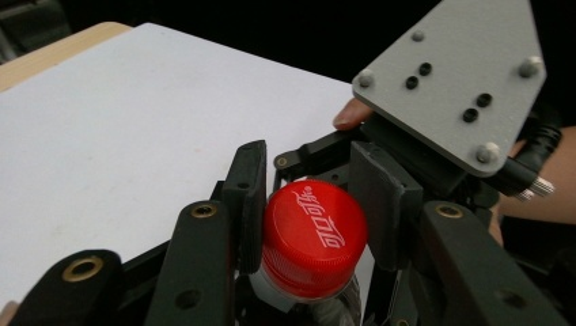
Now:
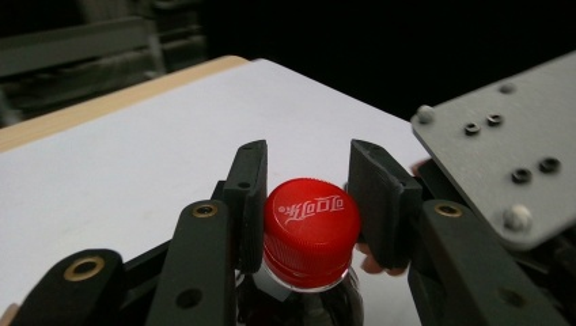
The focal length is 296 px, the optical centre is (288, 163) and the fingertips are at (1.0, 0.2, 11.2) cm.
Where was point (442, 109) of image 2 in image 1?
[375, 69]
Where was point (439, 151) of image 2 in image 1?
[392, 109]
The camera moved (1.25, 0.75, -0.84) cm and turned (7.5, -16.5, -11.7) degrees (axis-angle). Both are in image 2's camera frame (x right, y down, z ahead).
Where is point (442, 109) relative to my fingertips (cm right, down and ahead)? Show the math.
Same point in image 1: (375, 69)
Lens distortion: small
Corrected for the turn = (375, 69) rotated by (-7.5, 16.5, 11.7) degrees = (491, 130)
Disparity in x = 491 - 442 = 49 px
Pixels from centre = 491 - 288 = 203 px
Depth = (focal length * move right - pixels from centre * move ahead) / disparity = (296 * 1.25 - 203 * (-0.84)) / 49 = (370 - (-170.52)) / 49 = 540.52 / 49 = 11.0 cm
Right of the camera = (x - centre x) * depth / focal length = (442 - 288) * 11.0 / 296 = 5.7 cm
Down from the camera = (y - centre y) * depth / focal length = (109 - 163) * 11.0 / 296 = -2.0 cm
Offset = (right, down, depth) - fingertips = (5.7, -2.0, 11.0) - (1.0, 0.2, 11.2) = (4.7, -2.2, -0.2) cm
If I closed now, would that point be between the fingertips? no
